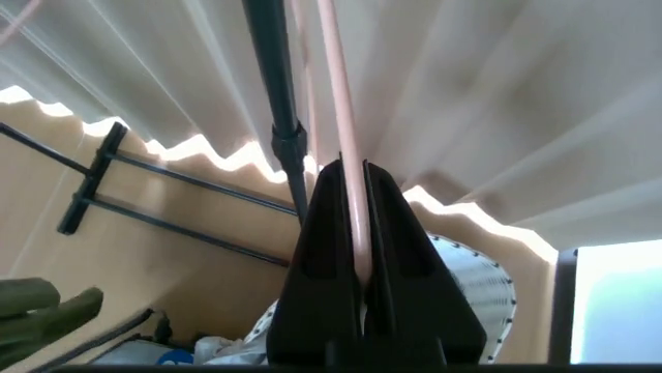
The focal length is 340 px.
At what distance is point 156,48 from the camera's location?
21.58 inches

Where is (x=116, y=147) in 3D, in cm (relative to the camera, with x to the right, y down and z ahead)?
(-68.8, -12.8, 107.6)

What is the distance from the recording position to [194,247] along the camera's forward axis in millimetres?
1003

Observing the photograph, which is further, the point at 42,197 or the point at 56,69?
the point at 42,197

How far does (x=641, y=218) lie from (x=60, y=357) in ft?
4.993

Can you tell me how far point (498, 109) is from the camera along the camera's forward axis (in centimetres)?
56.2

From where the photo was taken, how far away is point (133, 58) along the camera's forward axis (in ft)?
2.012

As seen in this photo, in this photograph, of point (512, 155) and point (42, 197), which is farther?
point (42, 197)

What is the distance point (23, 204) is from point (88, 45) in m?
0.738

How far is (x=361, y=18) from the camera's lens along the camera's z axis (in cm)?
42.2

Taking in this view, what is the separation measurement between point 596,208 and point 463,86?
55.2cm

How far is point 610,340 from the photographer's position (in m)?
0.831

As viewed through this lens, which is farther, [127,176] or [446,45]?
[127,176]

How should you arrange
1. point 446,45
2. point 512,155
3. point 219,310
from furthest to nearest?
point 219,310
point 512,155
point 446,45

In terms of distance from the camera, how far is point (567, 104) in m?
0.512

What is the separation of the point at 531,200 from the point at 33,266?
1431 millimetres

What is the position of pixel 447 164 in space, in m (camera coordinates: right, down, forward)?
(0.283, -0.056, 0.813)

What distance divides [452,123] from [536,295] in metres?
0.731

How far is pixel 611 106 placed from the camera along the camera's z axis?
497 mm

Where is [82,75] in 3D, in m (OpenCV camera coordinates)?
(-0.507, -0.230, 0.681)

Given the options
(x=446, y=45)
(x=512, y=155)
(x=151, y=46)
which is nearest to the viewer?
(x=446, y=45)

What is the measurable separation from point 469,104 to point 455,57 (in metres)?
0.127

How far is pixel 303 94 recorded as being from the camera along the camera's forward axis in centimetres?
63.6
